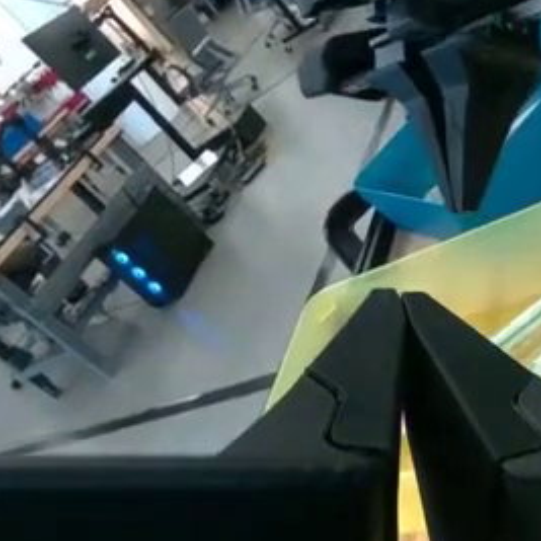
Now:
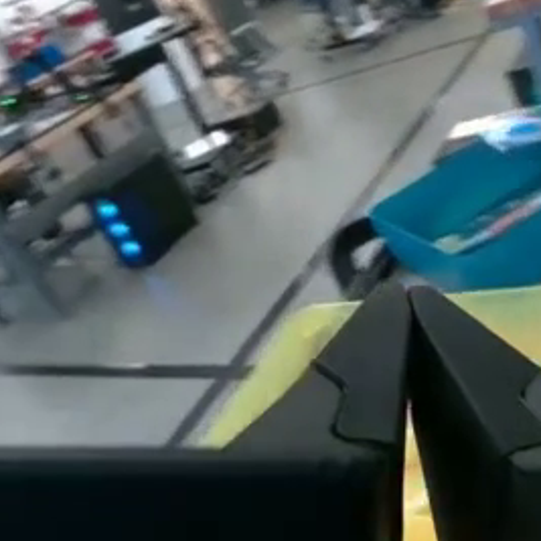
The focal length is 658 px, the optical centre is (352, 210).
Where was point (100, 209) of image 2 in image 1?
[116, 258]
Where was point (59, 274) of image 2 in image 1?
[96, 332]
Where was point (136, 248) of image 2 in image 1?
[160, 286]
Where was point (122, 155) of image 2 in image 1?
[121, 200]
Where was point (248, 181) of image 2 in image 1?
[249, 190]
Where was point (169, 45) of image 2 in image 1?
[136, 81]
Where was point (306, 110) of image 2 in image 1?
[285, 105]
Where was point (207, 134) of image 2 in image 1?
[197, 157]
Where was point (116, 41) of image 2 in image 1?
[85, 92]
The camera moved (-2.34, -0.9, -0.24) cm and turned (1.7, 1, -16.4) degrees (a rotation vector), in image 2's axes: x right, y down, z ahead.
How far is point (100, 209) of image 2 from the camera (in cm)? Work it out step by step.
Same point in image 1: (116, 258)
Lens distortion: small
With the camera's turn undone = (116, 258) rotated by (-1.7, -1, 16.4) degrees = (96, 207)
Shift in x = 96 − 100 = -4 px, too small to triangulate
Depth ≈ 329.6 cm
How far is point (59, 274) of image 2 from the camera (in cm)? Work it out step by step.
Same point in image 1: (96, 332)
Lens distortion: small
With the camera's turn undone = (96, 332) rotated by (-1.7, -1, 16.4) degrees = (55, 273)
Shift in x = 55 − 59 = -4 px, too small to triangulate
Depth ≈ 387.5 cm
